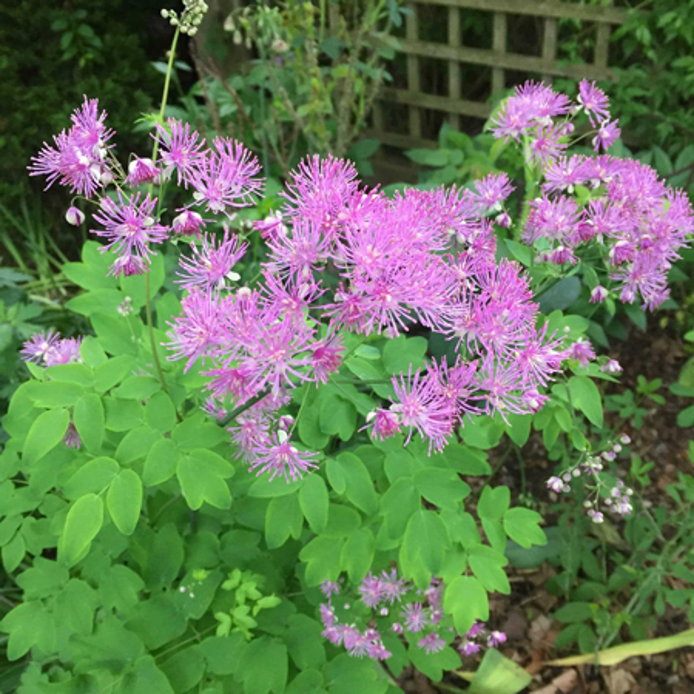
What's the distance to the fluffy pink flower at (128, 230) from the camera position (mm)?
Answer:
That's 407 millimetres.
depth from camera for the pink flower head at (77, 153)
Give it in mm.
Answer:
Approximately 407 millimetres.
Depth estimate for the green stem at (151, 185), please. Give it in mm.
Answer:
I'd estimate 425 millimetres.
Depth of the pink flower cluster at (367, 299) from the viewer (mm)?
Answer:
Close to 386 millimetres.
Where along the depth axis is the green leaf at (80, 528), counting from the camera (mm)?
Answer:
421 millimetres, roughly.
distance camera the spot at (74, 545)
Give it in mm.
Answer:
The camera is 421 millimetres from the spot at (74, 545).
